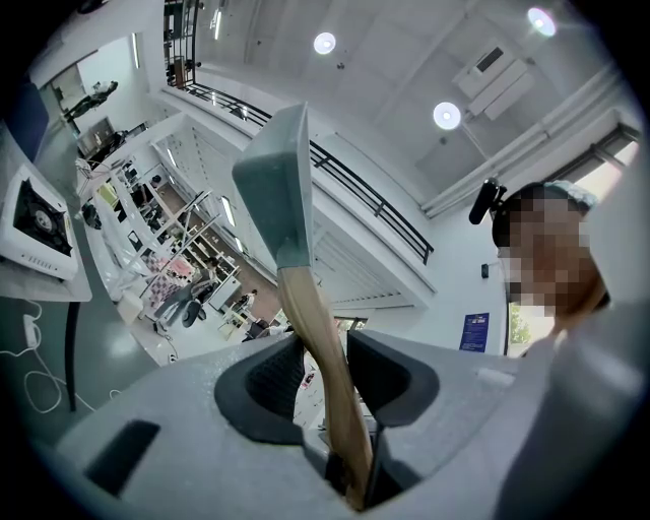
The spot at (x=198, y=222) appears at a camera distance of 4.98 metres.
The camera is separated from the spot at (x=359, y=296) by 3.58 metres.
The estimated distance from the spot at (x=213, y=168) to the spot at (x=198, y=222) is 3.37 metres.
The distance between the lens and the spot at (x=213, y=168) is 2.77 metres.
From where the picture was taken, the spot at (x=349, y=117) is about 2.84 metres away.
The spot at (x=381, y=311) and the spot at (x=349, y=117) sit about 4.41 metres from each other.
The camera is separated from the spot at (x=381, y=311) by 2.88 metres.
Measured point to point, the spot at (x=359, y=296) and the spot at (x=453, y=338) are 2.37 metres apart.
